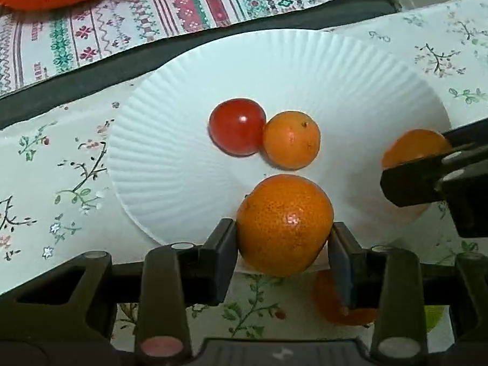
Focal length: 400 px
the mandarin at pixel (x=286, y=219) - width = 3.3 cm
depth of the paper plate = 23.1 cm
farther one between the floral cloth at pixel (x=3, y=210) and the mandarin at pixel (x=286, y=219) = the floral cloth
